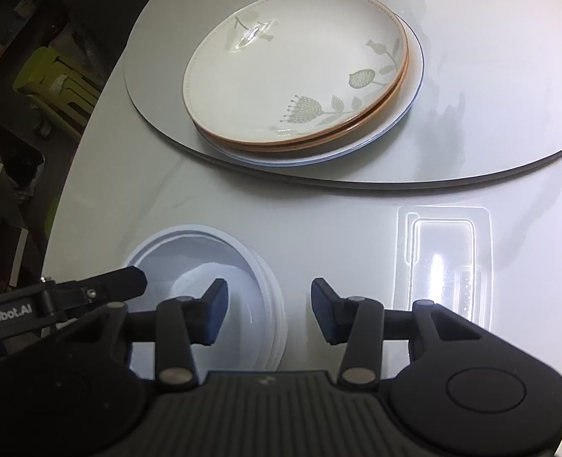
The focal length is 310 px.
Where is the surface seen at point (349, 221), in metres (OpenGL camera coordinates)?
(0.052, 0.005, -0.235)

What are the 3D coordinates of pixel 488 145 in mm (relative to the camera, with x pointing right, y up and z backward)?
(161, 60, -195)

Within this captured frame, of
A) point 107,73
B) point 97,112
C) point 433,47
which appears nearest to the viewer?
point 433,47

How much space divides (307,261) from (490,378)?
0.19 metres

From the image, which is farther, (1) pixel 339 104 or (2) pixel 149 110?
(2) pixel 149 110

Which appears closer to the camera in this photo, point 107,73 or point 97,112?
point 97,112

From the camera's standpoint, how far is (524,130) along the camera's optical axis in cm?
18.7

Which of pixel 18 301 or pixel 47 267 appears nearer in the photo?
pixel 18 301

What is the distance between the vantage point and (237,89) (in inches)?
9.63

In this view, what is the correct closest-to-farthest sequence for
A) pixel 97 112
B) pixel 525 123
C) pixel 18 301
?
pixel 18 301 → pixel 525 123 → pixel 97 112

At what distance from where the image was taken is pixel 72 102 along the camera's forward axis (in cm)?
121.6

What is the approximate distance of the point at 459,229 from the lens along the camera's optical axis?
0.20 m

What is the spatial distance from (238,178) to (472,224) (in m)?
0.20

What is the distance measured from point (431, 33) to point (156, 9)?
1.558 ft

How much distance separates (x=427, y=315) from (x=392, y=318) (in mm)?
12

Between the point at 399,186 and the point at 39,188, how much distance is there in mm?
2115

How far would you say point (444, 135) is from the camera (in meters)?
0.21

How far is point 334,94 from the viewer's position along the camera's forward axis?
0.22 metres

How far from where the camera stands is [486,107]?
20.3 cm

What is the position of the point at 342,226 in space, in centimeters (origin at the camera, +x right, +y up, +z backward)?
(4.7, 0.1, -23.5)

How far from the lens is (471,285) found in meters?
0.19

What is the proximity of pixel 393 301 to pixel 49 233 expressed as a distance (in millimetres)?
1550

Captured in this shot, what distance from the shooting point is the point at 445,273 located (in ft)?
0.66
